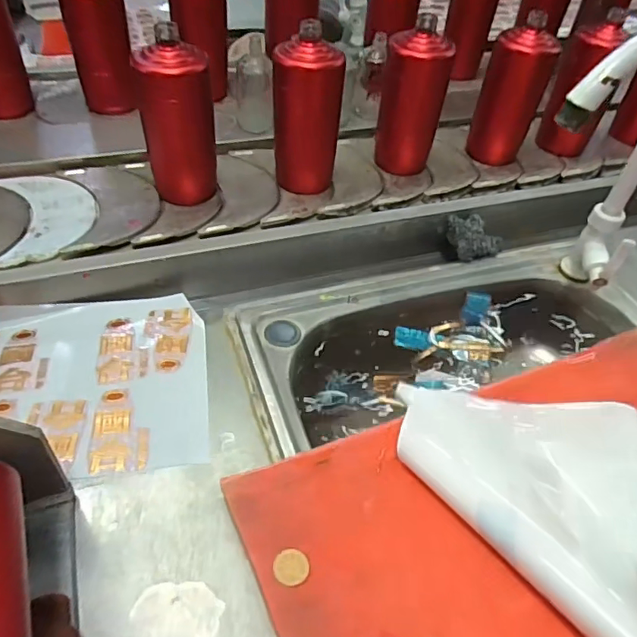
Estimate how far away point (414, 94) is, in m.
0.66
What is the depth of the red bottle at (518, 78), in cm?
73.0
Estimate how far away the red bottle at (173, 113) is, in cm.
61.3
